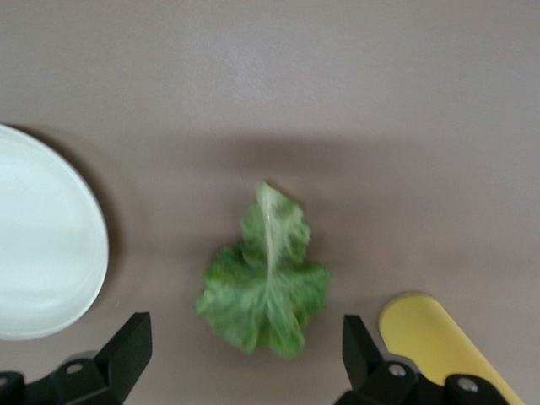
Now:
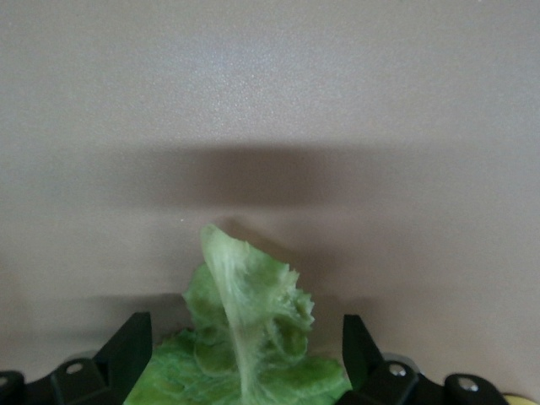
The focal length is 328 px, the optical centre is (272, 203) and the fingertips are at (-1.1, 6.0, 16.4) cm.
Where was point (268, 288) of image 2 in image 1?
[287, 217]
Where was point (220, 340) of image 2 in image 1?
[257, 246]
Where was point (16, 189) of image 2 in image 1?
[149, 154]
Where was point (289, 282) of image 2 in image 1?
[298, 216]
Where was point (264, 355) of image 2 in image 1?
[281, 254]
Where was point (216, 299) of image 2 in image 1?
[258, 222]
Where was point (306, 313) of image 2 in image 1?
[305, 234]
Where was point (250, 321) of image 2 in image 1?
[276, 234]
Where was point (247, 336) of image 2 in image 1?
[274, 242]
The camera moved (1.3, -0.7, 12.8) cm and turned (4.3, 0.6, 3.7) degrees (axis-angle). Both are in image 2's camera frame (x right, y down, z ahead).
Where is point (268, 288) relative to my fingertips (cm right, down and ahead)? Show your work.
Match in image 1: (287, 217)
Lens distortion: small
Corrected for the turn = (287, 217) rotated by (-4.3, -0.6, -3.7) degrees = (285, 241)
Parallax in y = 241 - 288 = -47 px
Pixels from centre = 241 - 203 = 38 px
Depth = (focal length · move down - pixels from centre · move ahead) / parallax = (328 · (-0.7) - 38 · 12.8) / (-47) = (-229.6 - 486.4) / (-47) = -716 / (-47) = 15.2 cm
Right of the camera = (x - centre x) · depth / focal length = (268 - 272) · 15.2 / 328 = -0.2 cm
Down from the camera = (y - centre y) · depth / focal length = (288 - 203) · 15.2 / 328 = 3.9 cm
From the fingertips = (right, down, depth) - fingertips = (-0.2, 3.9, 15.2) - (-1.1, 6.0, 16.4) = (0.9, -2.1, -1.2) cm
Between the fingers? no
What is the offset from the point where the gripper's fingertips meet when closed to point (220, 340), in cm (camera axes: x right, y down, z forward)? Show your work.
Match in image 1: (257, 246)
Lens distortion: small
Corrected for the turn = (257, 246) rotated by (-4.3, -0.6, -3.7) degrees = (257, 272)
Parallax in y = 272 - 340 = -68 px
Pixels from centre = 272 - 203 = 69 px
Depth = (focal length · move down - pixels from centre · move ahead) / parallax = (328 · (-0.7) - 69 · 12.8) / (-68) = (-229.6 - 883.2) / (-68) = -1112.8 / (-68) = 16.4 cm
Right of the camera = (x - centre x) · depth / focal length = (220 - 272) · 16.4 / 328 = -2.6 cm
Down from the camera = (y - centre y) · depth / focal length = (340 - 203) · 16.4 / 328 = 6.8 cm
From the fingertips = (right, down, depth) - fingertips = (-2.6, 6.8, 16.4) - (-1.1, 6.0, 16.4) = (-1.5, 0.8, 0.0) cm
Between the fingers? yes
